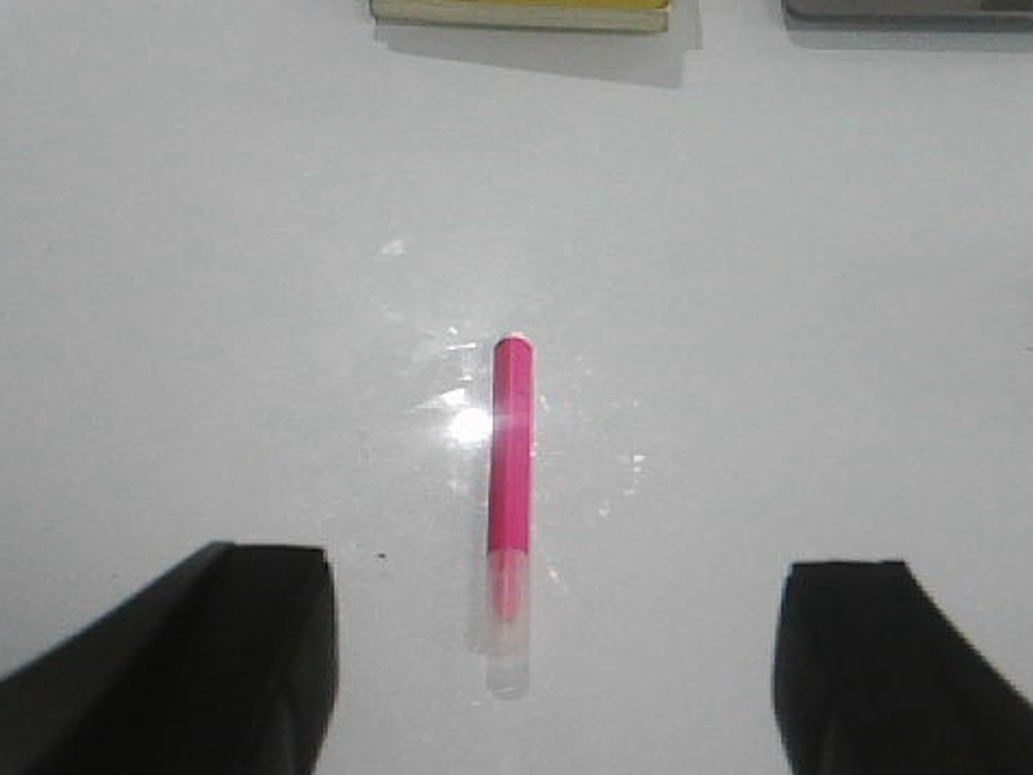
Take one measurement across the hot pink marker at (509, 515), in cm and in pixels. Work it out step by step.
Real size ≈ 12.8 cm
Edges: (506, 652), (514, 335)
Apparent size = √((514 - 506)² + (652 - 335)²) = 317 px
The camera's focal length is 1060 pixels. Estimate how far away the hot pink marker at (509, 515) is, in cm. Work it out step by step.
Distance from the camera = focal length · real size / apparent size = 1060 · 12.8 / 317 = 42.8 cm
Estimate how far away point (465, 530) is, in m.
0.402
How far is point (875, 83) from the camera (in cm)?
53.6
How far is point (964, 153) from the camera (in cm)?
51.2
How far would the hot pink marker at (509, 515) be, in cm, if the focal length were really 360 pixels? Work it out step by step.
Distance from the camera = focal length · real size / apparent size = 360 · 12.8 / 317 = 14.5 cm
